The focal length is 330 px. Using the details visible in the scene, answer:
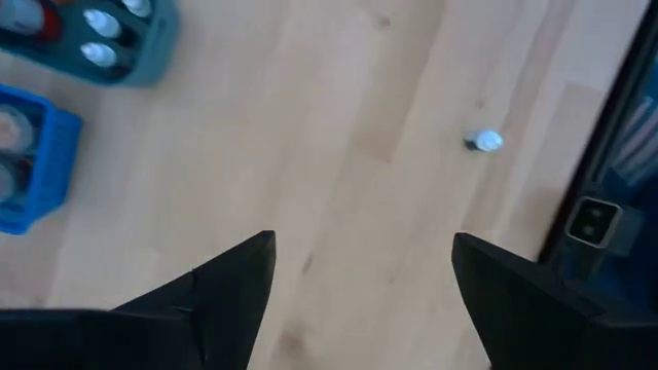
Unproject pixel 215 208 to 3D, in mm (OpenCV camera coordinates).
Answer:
(-116, 20, 330)

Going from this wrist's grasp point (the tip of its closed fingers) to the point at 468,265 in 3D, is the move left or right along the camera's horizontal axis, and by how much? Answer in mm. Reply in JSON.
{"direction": "right", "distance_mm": 29}

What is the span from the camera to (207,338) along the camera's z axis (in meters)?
0.063

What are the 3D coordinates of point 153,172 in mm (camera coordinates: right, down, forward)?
(-174, -16, 322)

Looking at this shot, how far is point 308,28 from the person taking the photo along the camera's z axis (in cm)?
31.3

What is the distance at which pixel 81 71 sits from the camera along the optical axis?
27.6 centimetres

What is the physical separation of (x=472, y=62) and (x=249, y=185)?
0.250 m

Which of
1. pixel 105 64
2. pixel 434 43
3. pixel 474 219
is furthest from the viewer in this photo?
pixel 474 219

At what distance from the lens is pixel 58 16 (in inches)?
11.53

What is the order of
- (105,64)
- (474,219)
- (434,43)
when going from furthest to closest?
(474,219) → (434,43) → (105,64)

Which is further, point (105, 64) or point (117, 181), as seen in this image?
point (117, 181)

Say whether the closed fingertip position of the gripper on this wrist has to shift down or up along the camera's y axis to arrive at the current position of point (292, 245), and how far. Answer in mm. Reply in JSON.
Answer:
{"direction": "down", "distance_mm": 39}

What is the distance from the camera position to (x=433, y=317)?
0.357 meters

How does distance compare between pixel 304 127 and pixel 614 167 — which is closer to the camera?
pixel 304 127

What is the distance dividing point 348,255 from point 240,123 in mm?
170

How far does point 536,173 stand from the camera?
0.343 m

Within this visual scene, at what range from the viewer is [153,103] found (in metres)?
0.314

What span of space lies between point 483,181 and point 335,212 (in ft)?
0.510

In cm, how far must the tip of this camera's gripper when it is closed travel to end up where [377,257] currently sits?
24.4

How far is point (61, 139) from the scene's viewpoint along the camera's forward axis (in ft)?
0.932

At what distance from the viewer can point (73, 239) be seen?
327 mm

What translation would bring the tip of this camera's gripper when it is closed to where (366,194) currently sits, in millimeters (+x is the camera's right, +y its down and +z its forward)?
(25, -13, 226)

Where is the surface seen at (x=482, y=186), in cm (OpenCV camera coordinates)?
(15.5, -0.2, 34.1)

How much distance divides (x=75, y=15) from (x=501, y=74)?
0.403 metres

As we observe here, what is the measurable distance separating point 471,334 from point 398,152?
0.710ft

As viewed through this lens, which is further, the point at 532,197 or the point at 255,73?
the point at 532,197

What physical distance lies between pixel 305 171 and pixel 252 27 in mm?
144
